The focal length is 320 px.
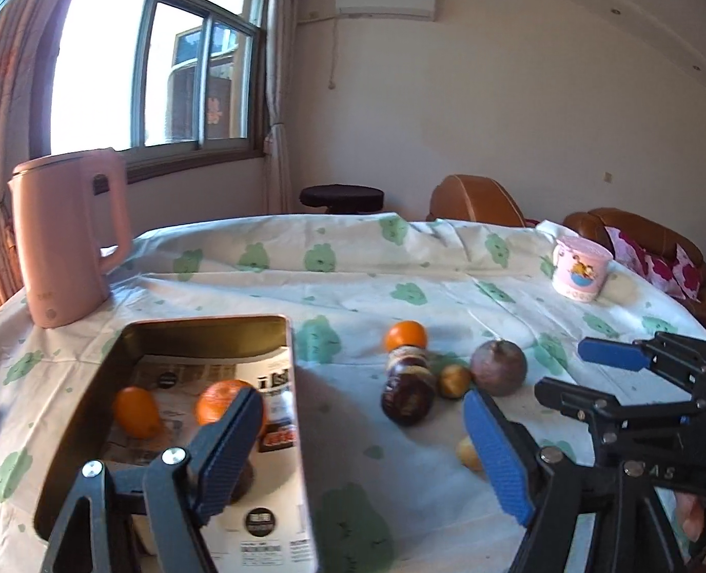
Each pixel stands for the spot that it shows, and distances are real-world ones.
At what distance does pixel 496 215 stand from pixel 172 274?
1.305 metres

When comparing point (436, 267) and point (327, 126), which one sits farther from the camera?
point (327, 126)

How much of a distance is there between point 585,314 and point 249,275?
0.472 meters

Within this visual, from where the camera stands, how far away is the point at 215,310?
32.5 cm

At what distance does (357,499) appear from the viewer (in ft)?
0.484

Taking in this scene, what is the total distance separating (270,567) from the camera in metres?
0.105

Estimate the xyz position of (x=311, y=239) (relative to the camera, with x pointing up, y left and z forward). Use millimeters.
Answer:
(67, 58, 439)

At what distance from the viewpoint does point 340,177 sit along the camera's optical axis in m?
2.481

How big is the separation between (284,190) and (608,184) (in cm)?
281.2

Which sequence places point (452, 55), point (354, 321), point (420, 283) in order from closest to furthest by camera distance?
point (354, 321) < point (420, 283) < point (452, 55)

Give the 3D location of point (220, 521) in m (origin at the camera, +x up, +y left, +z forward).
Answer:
(-0.127, 0.075, 0.125)

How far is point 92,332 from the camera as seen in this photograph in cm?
26.7

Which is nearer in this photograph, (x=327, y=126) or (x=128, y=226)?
(x=128, y=226)

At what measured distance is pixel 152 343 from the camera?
23.1 cm

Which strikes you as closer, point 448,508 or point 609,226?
point 448,508

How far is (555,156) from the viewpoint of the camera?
2.052 m

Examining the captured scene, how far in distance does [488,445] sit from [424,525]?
3.65 inches

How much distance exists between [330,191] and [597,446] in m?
2.169

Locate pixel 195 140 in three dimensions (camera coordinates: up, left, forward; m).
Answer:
(0.861, 0.911, 1.520)

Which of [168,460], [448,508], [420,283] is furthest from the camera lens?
[420,283]

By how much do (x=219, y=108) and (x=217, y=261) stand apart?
194.6 cm

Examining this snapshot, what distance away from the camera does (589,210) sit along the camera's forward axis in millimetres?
2154

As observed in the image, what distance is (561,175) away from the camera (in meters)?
2.106
